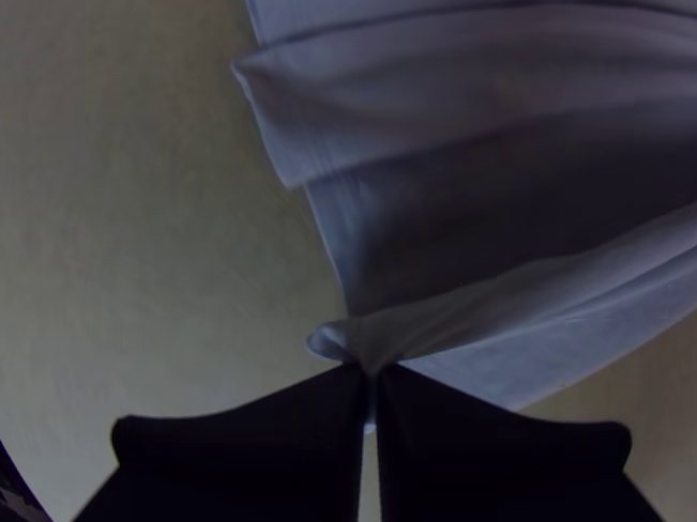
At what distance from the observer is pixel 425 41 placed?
0.128 metres

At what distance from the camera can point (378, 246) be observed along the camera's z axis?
0.143m

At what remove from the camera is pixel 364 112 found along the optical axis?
13.2cm

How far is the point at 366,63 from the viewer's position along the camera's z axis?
130 millimetres

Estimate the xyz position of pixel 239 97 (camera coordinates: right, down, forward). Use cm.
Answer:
(-4.6, -6.8, 14.0)

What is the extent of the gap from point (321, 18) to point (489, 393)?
0.177 metres

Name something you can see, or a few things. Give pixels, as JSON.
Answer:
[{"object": "shirt", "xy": [523, 309]}]

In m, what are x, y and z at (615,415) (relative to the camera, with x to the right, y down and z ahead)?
(0.146, 0.085, 0.151)

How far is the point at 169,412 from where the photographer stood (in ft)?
0.510

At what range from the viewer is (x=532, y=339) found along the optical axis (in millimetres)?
144

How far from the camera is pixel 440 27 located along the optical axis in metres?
0.127

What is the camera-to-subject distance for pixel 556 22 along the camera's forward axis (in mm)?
123

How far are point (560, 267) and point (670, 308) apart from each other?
87 millimetres

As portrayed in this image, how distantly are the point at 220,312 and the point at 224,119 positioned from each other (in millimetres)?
81

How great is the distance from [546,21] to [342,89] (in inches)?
3.97

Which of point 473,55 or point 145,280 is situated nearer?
point 473,55
